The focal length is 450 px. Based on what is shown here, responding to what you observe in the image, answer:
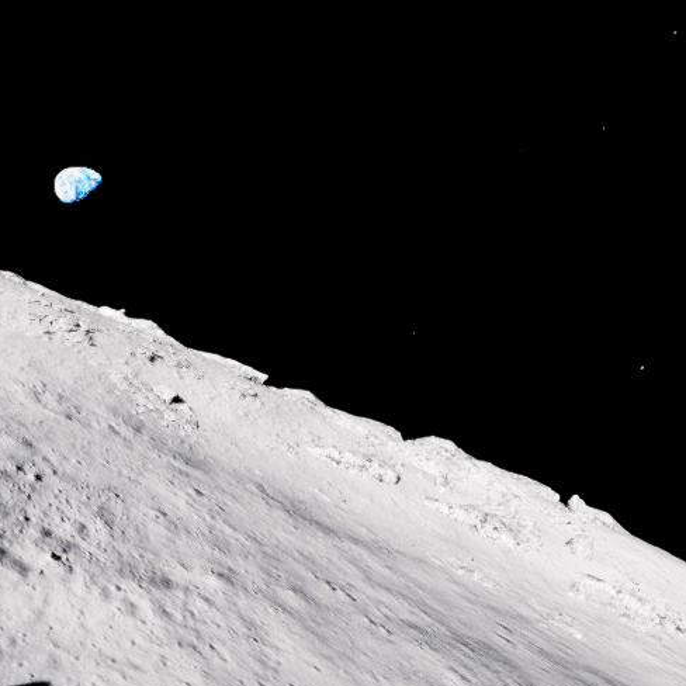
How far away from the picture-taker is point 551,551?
52.1 meters

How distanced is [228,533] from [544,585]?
36.1 meters

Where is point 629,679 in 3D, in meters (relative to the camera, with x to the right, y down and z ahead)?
(21.04, 24.89, 31.84)

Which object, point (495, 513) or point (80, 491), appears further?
point (495, 513)

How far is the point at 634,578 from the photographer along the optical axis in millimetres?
50099

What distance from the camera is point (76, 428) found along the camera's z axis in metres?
31.1

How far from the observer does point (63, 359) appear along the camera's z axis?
43.8 meters

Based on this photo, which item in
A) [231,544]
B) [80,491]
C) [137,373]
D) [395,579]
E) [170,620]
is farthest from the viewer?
[137,373]

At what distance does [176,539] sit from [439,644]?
14358 millimetres

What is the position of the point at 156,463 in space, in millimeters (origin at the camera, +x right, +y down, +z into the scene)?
(-13213, 8698, 31896)

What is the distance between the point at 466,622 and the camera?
28.7 meters

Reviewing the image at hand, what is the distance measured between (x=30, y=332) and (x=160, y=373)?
13.2 meters

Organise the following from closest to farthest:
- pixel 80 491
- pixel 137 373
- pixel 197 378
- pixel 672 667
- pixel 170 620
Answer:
pixel 170 620, pixel 80 491, pixel 672 667, pixel 137 373, pixel 197 378

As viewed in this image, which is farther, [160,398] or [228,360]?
[228,360]

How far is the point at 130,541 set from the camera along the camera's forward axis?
2006 centimetres

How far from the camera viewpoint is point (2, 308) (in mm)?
48599

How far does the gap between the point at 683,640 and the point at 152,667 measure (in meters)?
51.2

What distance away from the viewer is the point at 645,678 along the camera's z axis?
33.5 m

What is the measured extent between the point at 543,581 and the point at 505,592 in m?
8.29

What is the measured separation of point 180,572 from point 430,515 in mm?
38380

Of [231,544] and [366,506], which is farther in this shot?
[366,506]

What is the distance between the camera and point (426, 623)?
81.3 ft

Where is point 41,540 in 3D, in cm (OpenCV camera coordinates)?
(-1174, 778, 1746)
